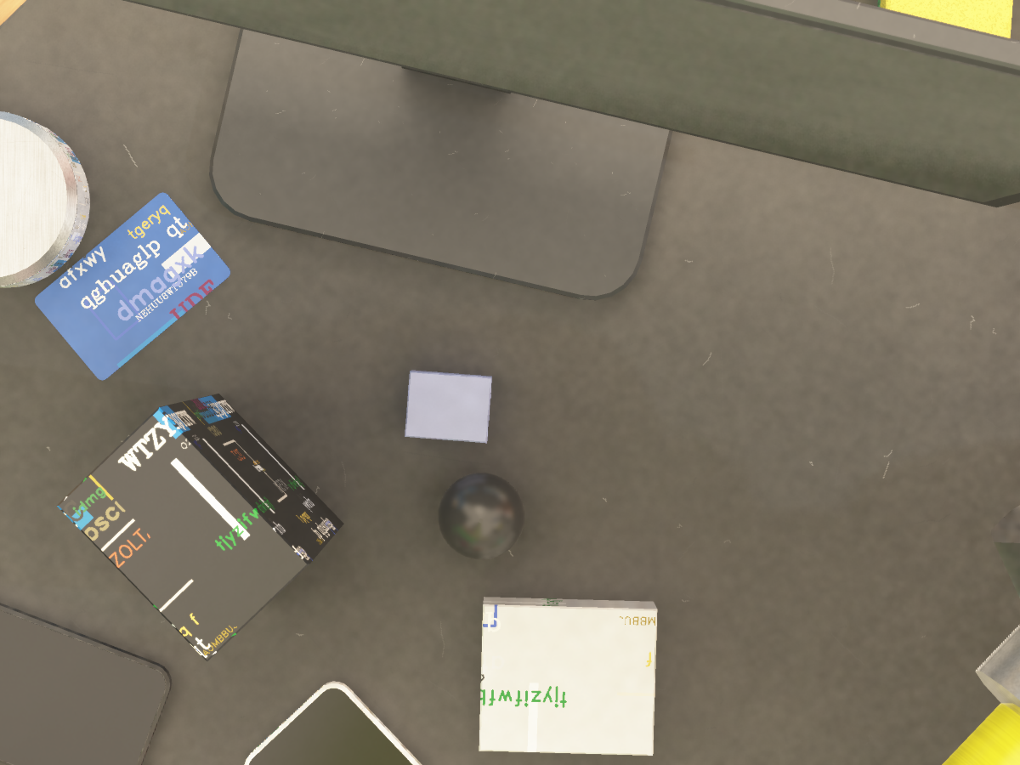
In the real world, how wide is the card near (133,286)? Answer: 5.4 cm
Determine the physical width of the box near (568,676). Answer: 8.5 cm
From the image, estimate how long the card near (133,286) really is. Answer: 8.6 cm
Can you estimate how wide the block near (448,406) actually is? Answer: 4.0 cm
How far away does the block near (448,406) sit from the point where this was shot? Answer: 90.2 cm
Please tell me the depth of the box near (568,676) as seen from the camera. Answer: 90.1 cm
